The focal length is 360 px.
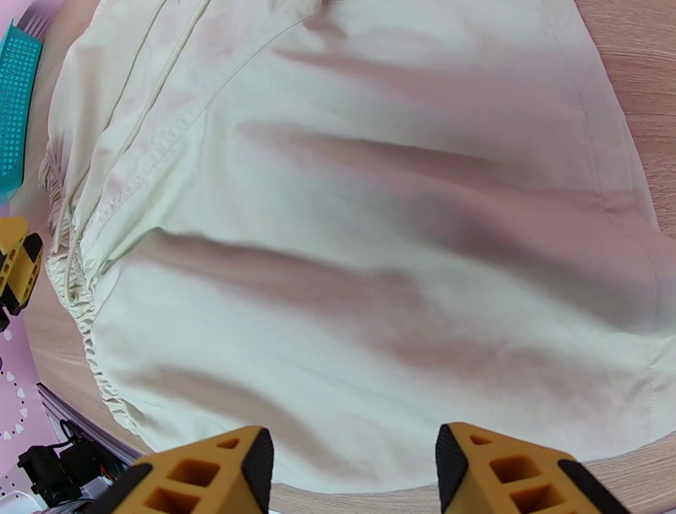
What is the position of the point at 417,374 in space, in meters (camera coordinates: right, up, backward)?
(0.032, -0.053, -0.169)

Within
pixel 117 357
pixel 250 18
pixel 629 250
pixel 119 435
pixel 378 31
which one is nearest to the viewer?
pixel 629 250

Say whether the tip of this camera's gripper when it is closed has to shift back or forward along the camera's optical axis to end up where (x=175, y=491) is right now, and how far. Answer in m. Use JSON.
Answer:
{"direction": "back", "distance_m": 0.035}

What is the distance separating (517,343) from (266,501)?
4.92 inches

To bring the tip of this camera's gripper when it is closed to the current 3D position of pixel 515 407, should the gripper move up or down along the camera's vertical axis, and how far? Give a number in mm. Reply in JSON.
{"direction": "down", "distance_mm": 21}

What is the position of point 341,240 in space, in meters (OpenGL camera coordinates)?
(-0.005, 0.012, -0.172)

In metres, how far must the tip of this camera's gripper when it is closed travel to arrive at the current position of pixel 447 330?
0.084

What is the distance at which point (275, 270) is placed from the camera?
0.185 metres

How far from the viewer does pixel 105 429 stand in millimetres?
333

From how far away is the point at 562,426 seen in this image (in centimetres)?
14.4

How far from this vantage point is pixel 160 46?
0.199 metres

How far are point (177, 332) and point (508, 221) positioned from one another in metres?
0.210

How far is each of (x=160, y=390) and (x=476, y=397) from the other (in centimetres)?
21.9

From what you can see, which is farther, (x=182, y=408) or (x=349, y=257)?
(x=182, y=408)

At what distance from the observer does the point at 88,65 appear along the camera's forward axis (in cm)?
24.4

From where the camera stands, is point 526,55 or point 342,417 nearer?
point 526,55

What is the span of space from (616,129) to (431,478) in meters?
0.207

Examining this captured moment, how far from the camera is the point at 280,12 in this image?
16.2 cm

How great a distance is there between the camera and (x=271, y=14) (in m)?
0.164

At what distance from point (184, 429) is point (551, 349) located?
0.840 feet

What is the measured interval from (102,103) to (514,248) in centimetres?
34.3

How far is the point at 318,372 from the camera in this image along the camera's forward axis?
186 millimetres

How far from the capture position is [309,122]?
167 millimetres

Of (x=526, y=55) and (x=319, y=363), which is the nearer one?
(x=526, y=55)

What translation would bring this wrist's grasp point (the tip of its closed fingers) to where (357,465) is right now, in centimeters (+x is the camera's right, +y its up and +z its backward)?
(0.1, -7.2, -10.2)

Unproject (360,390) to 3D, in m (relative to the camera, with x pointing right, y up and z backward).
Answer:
(0.005, -0.066, -0.180)

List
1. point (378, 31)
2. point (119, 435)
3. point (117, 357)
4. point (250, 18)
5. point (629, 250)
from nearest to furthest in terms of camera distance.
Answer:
point (629, 250), point (378, 31), point (250, 18), point (117, 357), point (119, 435)
